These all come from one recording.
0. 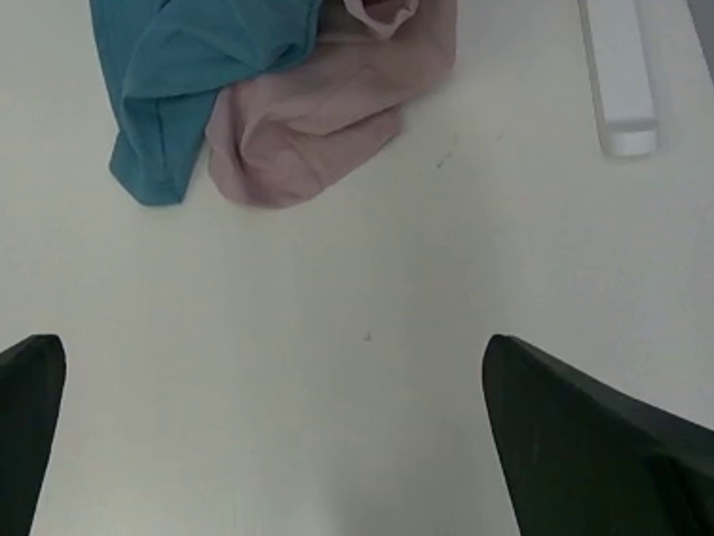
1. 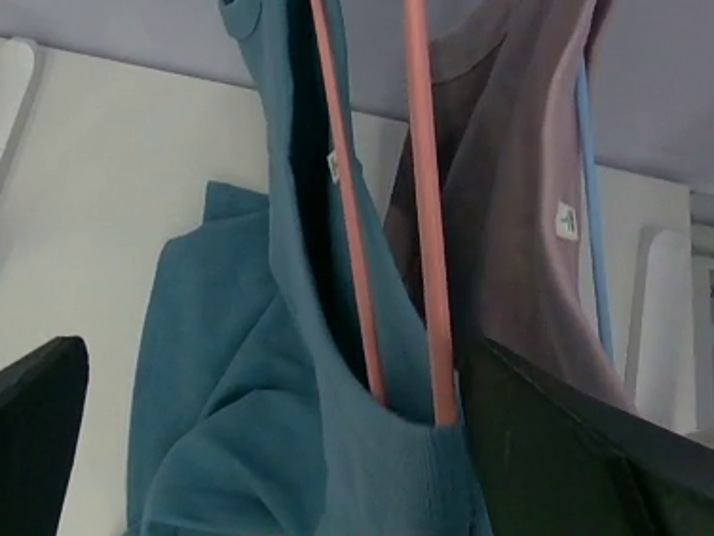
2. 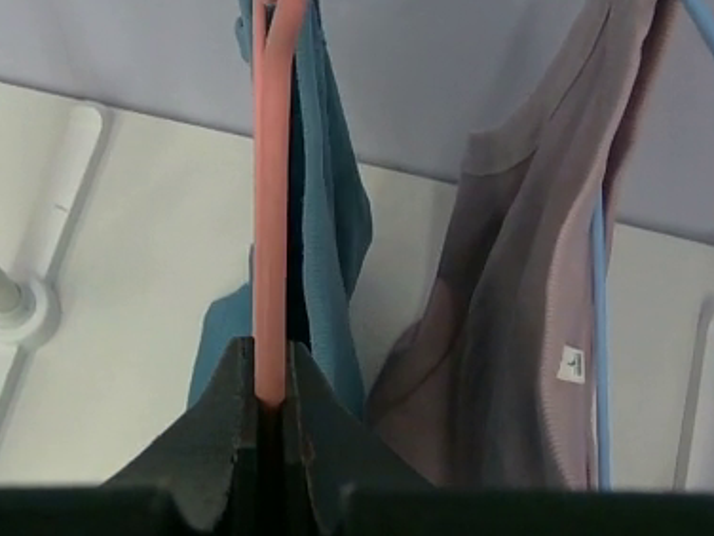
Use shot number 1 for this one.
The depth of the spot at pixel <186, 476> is 459 millimetres.
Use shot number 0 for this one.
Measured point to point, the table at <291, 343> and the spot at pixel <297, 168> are 115 millimetres apart.
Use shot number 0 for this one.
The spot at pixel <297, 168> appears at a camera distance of 488 millimetres.
